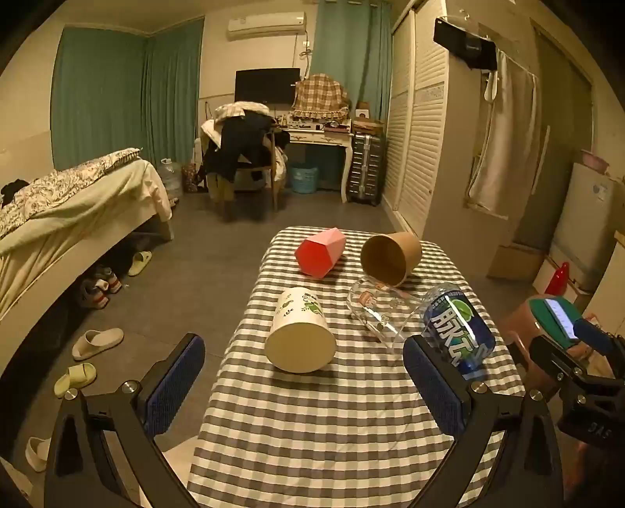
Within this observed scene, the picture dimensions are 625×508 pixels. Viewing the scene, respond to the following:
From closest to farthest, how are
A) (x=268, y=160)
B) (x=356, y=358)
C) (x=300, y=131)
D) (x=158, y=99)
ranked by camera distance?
(x=356, y=358) < (x=268, y=160) < (x=300, y=131) < (x=158, y=99)

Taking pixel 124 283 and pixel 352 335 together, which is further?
pixel 124 283

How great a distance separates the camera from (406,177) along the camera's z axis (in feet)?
5.547

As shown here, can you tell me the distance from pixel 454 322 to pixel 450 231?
1194 millimetres

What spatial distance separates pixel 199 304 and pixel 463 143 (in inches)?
60.28

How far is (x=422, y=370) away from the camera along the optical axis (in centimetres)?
8.6

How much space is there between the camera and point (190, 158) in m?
2.698

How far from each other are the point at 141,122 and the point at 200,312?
10.366ft

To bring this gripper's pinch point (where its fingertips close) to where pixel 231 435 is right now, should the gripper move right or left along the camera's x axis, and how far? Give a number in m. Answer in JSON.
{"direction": "left", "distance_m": 0.065}

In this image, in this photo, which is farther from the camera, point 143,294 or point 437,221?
point 437,221

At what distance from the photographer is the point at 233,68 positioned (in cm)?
197.9

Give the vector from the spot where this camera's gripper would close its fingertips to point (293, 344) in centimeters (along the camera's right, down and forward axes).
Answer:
(-0.9, 3.8, 9.0)

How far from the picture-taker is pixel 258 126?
1347mm

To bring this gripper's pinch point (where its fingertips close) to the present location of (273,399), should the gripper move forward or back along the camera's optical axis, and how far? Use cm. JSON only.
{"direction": "forward", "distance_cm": 8.1}

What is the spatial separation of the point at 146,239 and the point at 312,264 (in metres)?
1.630

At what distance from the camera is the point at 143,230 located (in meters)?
1.509

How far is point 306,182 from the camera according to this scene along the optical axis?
2.410m

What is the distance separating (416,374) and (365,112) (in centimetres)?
266.2

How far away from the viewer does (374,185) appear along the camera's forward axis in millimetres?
2171

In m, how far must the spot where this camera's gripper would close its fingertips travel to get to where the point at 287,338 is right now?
0.093

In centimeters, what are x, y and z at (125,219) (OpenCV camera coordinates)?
(-96.9, -26.1, 102.9)

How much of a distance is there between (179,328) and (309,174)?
1999mm

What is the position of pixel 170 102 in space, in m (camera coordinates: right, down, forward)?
(-1.764, -2.177, 2.256)

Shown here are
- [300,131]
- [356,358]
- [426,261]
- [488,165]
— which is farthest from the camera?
[300,131]

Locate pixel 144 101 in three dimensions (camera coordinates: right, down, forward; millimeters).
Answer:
(-2205, -2303, 2170)

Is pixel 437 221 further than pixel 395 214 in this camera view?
No

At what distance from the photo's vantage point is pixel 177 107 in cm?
229.8
